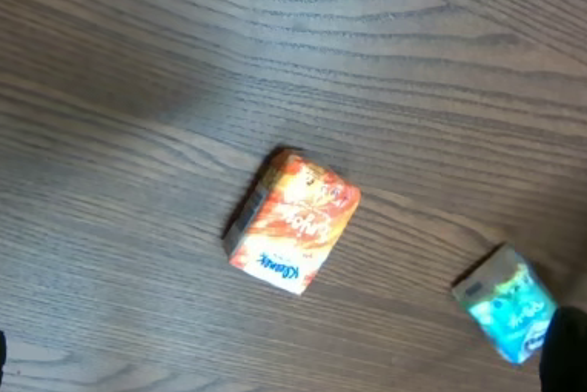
- Before I do anything, I need to know how wide the orange packet at <286, 229> is.
1. 3 cm
2. 6 cm
- 2
- The orange packet at <286, 229> and the teal packet at <501, 295>: which is further from the camera?
1. the teal packet
2. the orange packet
- 1
